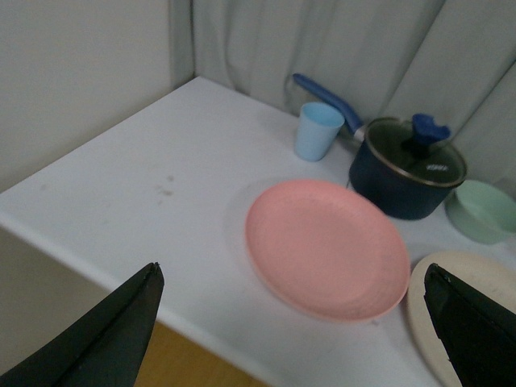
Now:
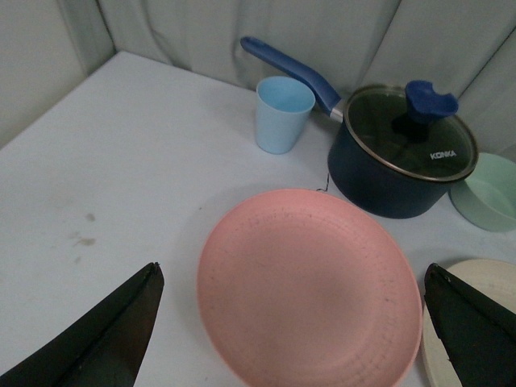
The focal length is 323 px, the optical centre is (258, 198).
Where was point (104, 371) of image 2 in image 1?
on the gripper
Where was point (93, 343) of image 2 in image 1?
on the gripper
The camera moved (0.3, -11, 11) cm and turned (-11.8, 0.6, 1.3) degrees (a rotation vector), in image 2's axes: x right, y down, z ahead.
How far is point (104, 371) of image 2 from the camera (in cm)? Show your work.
Match in image 1: it moves with the camera, so can't triangulate
Depth ≈ 7.1 cm
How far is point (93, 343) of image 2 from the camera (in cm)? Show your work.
Match in image 1: it moves with the camera, so can't triangulate
Depth ≈ 6.7 cm
